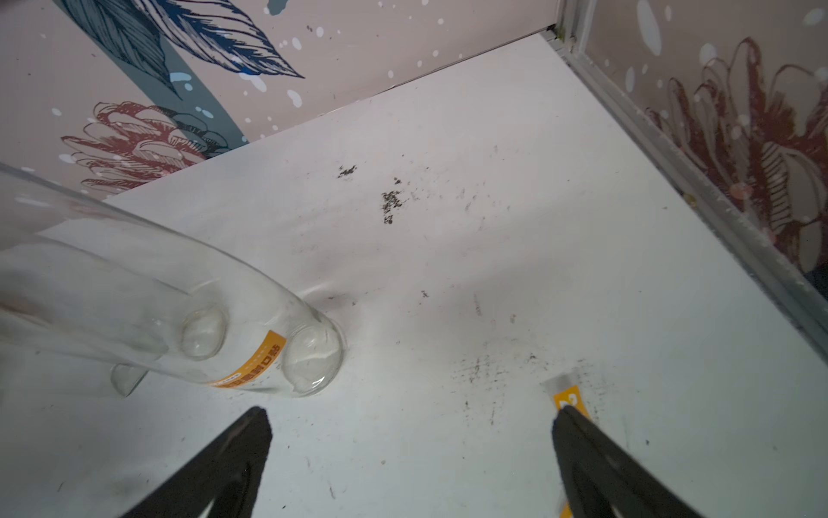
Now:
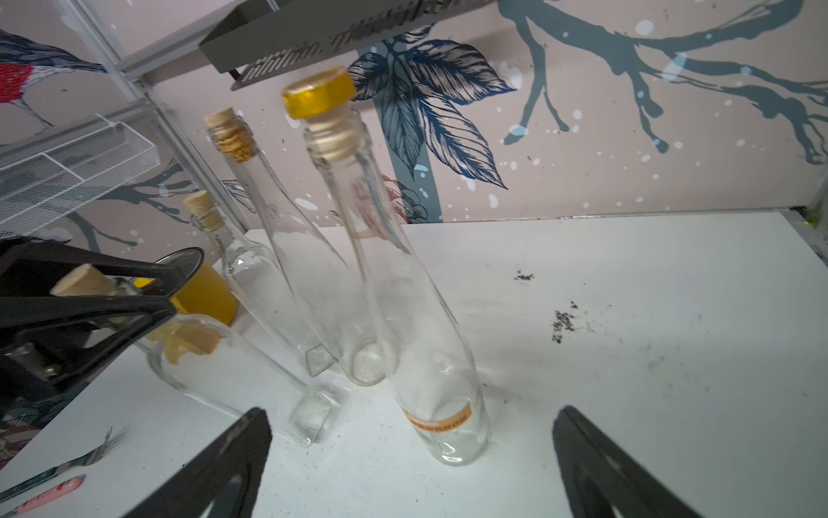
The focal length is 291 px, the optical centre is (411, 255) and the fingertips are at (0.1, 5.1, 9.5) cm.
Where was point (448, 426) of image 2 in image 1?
[258, 368]
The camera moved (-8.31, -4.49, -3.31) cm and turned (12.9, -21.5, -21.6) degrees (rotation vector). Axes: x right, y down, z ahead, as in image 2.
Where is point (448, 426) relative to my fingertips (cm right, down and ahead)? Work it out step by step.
Same point in image 1: (258, 368)
Lens distortion: small
Corrected for the turn = (258, 368) rotated by (-12.9, 21.5, 21.6) degrees = (330, 384)
Shift in x = 330 − 448 = -118 px
Pixels from centre = 330 − 411 = -81 px
Depth = (focal length × move right − pixels from centre × move ahead) / shift = (291 × (-8.31) − (-81) × (-3.31)) / (-118) = (-2418.21 − 268.11) / (-118) = -2686.32 / (-118) = 22.8 cm
Right of the camera ≈ 2.9 cm
Down from the camera ≈ 12.5 cm
From the fingertips = (right, down, depth) − fingertips = (2.9, 12.5, 22.8) − (0.1, 5.1, 9.5) = (2.8, 7.4, 13.3) cm
Between the fingers? no
